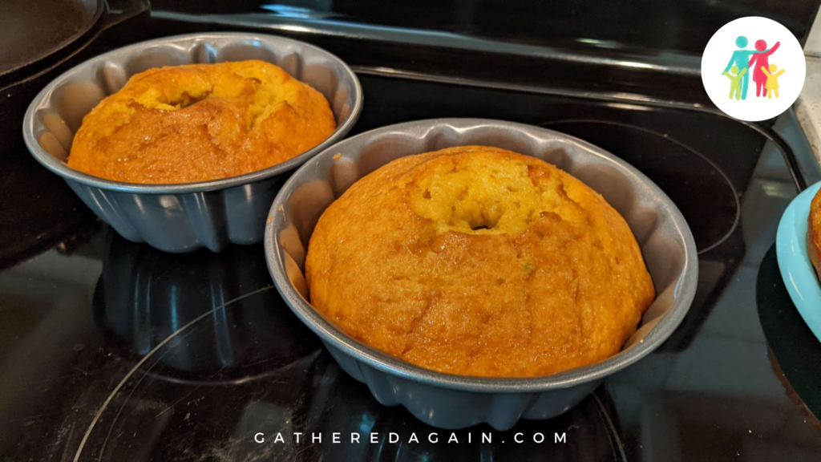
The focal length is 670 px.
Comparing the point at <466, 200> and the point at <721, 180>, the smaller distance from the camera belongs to the point at <466, 200>.
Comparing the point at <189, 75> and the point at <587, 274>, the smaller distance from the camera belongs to the point at <587, 274>.
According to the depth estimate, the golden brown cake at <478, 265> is 37.2 cm from the camera.
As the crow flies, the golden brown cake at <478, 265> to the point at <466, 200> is 6.3 cm.
